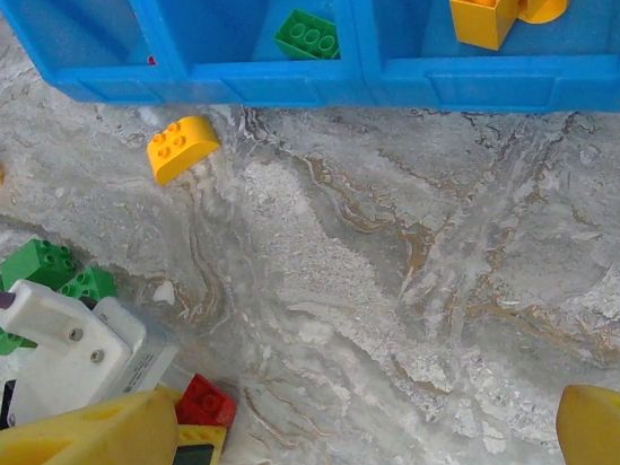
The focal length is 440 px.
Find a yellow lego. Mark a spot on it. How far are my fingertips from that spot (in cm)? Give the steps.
Where the fingertips would meet: pixel (367, 410), depth ≈ 9.3 cm
Yellow lego: pixel (189, 140), depth ≈ 35.7 cm
Forward = object depth − fingertip depth = 35.7 − 9.3 = 26.4 cm
Right of the fingertips ≈ -14.2 cm
Down from the fingertips ≈ -11.9 cm
Total distance = √(forward² + right² + down²) = √(26.4² + (-14.2)² + (-11.9)²) = 32.3 cm
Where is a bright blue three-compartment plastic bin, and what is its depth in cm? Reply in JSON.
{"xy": [88, 27], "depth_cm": 40.2}
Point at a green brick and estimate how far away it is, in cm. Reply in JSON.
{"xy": [307, 36], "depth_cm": 34.2}
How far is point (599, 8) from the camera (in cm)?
29.2
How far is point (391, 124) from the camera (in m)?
0.322
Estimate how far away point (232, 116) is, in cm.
37.6
